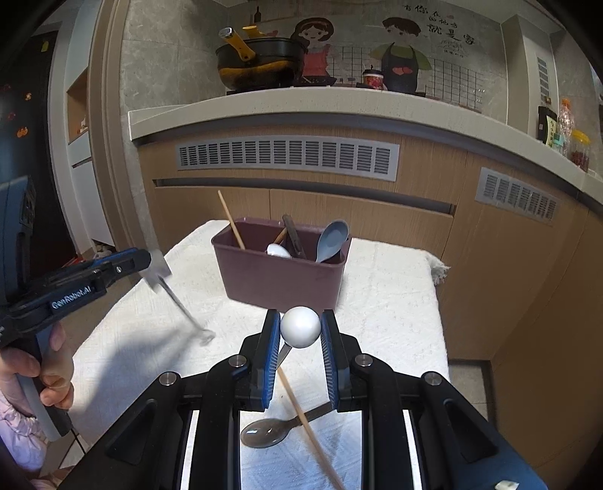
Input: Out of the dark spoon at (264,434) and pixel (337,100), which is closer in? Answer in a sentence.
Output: Between pixel (337,100) and the dark spoon at (264,434), the nearer to the camera turns out to be the dark spoon at (264,434).
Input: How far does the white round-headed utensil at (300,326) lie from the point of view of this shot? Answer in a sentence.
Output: Measured from the camera, the white round-headed utensil at (300,326) is 10.5 cm away.
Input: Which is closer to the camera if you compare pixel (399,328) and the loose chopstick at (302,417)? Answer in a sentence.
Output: When pixel (399,328) and the loose chopstick at (302,417) are compared by distance to the camera, the closer is the loose chopstick at (302,417).
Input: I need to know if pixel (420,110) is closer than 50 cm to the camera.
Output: Yes.
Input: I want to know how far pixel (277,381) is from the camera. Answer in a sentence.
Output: The camera is separated from pixel (277,381) by 24.7 cm.
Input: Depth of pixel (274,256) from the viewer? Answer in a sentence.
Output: Along the camera's viewing axis, pixel (274,256) is 28.5 cm out.
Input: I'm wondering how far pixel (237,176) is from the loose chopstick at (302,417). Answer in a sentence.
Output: The actual distance between the loose chopstick at (302,417) and pixel (237,176) is close to 53.4 cm.
